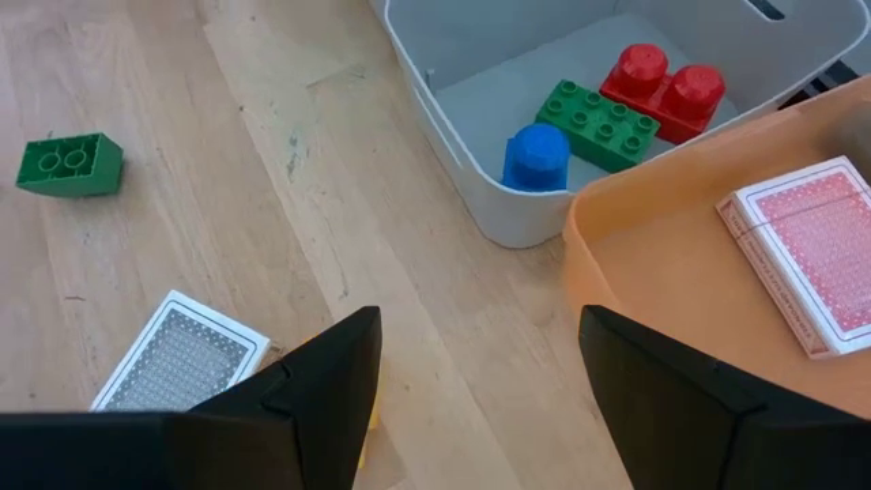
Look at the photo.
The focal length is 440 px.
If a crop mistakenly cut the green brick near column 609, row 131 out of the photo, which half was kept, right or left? left
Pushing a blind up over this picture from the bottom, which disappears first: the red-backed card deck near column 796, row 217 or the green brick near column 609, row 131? the red-backed card deck
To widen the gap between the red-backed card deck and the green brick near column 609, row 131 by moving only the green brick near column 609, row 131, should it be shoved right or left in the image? left
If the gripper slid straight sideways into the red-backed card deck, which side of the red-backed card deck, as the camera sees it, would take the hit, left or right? left
